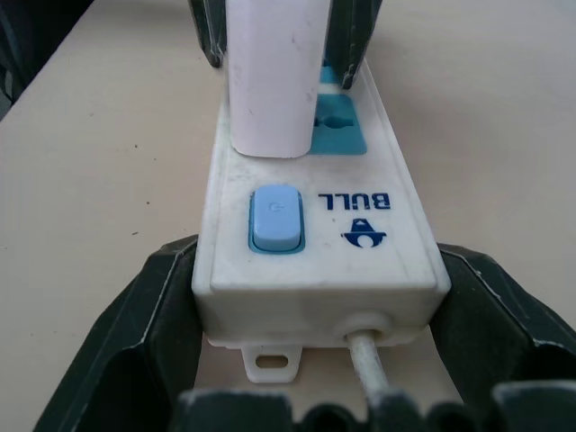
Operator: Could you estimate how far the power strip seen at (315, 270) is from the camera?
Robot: 7.5 cm
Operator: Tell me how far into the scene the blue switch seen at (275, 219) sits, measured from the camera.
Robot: 8.0 cm
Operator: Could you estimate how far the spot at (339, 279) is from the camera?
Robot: 7.4 cm
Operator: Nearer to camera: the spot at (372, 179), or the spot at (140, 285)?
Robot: the spot at (140, 285)
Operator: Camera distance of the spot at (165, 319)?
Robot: 6.2 cm
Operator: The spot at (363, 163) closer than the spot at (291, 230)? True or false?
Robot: false
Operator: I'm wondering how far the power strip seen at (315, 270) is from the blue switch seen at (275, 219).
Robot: 1.5 cm
